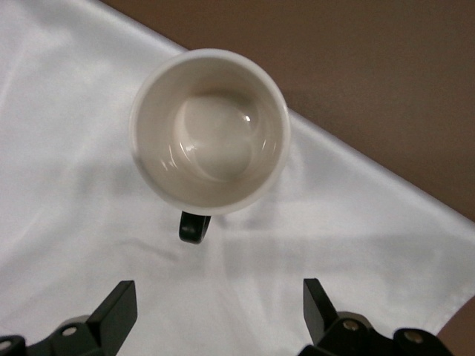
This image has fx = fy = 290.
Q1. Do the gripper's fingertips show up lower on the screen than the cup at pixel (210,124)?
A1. yes

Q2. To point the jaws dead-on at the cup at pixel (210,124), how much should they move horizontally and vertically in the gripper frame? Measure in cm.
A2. left 1.3 centimetres, up 9.6 centimetres

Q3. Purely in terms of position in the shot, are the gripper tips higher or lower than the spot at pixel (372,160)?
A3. lower

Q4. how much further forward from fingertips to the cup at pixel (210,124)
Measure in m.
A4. 0.093 metres

